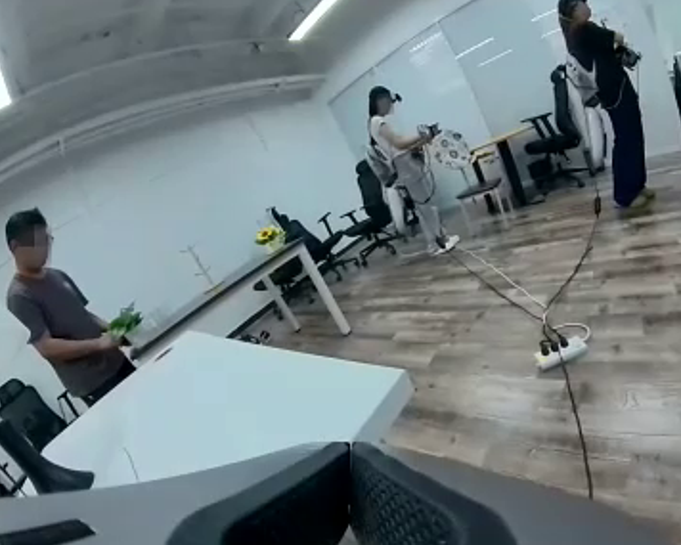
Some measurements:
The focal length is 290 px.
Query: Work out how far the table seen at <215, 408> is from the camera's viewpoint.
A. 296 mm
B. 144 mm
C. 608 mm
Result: A
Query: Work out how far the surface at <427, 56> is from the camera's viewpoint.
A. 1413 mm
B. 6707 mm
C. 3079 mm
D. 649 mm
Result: C
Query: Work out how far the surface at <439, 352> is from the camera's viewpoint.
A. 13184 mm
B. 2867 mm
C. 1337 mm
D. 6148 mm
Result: C
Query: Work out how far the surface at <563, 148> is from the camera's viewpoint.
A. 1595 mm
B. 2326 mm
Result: B
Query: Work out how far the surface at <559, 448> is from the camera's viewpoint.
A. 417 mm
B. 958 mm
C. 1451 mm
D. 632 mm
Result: D
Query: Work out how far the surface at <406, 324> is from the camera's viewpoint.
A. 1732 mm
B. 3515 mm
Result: A
